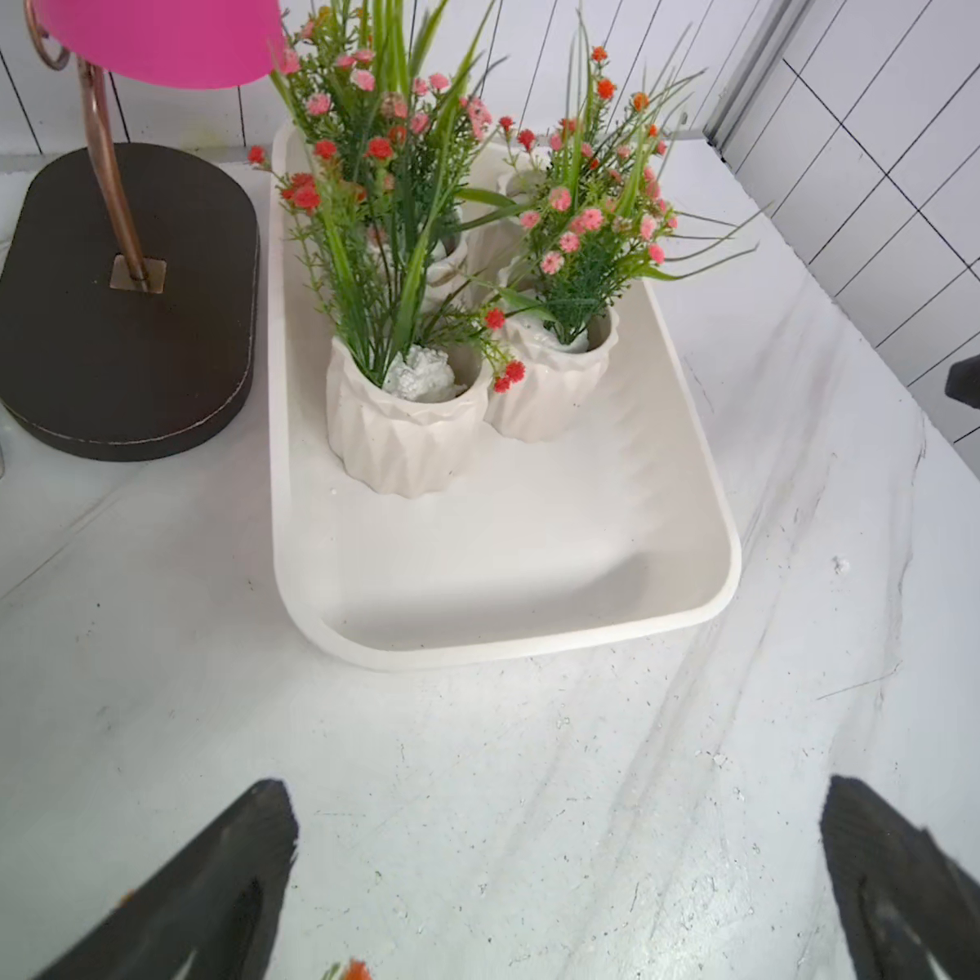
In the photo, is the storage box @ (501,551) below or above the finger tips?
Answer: above
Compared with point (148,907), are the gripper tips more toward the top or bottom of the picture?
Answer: top
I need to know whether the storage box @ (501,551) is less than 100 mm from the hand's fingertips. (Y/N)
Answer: N
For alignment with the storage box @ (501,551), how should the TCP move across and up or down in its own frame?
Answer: left by 25 mm; down by 100 mm
